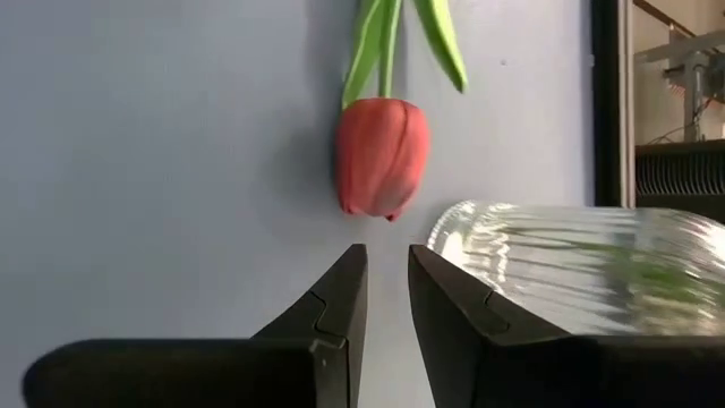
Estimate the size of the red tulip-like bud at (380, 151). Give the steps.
Physical span ≈ 4.0 cm
Endpoints: (370, 214), (390, 98)
Apparent span = √((390 − 370)² + (214 − 98)²) = 118 px
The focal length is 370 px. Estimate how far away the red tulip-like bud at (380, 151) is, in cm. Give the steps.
Distance from the camera = focal length × physical span / apparent span = 370 × 4.0 / 118 = 12.5 cm
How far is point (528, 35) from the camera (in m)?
0.217
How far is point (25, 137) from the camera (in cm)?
9.3
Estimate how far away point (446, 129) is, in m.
0.180
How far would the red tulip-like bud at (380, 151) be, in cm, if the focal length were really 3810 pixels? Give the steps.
Distance from the camera = focal length × physical span / apparent span = 3810 × 4.0 / 118 = 129.2 cm
